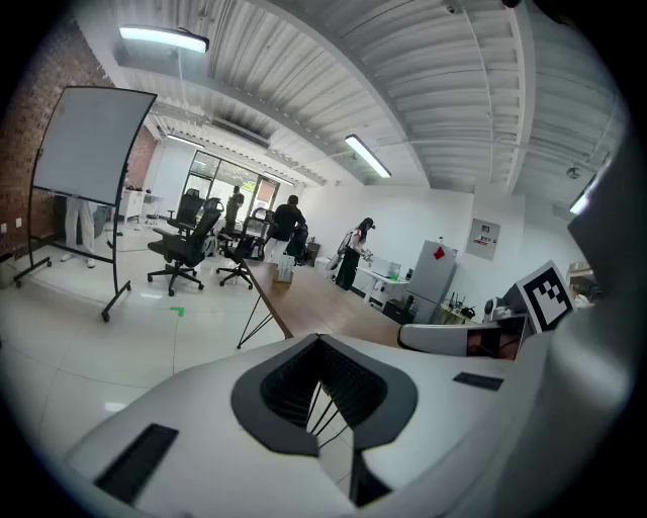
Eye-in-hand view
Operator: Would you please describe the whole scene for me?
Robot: This is a wide, fisheye view of a bright office or workshop with a white corrugated ceiling, a pale tiled floor and a brick wall on the left. A whiteboard on wheels, black office chairs and a long brown table fill the room, and several people are standing in the background. Pale gripper parts with dark pads take up the foreground.
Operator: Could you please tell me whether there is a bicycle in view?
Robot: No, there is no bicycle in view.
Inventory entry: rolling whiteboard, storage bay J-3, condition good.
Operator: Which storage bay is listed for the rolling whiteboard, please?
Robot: The rolling whiteboard is listed under storage bay J-3.
Operator: distance from camera to point (184, 267)?
Robot: ~5.7 feet
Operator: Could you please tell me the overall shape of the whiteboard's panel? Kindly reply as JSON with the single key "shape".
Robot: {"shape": "rectangular"}
Operator: Point (338, 236) — depth?
Robot: ~14.0 feet
Operator: What distance is the spot at (285, 270) from the camera at?
Robot: ~2.7 feet
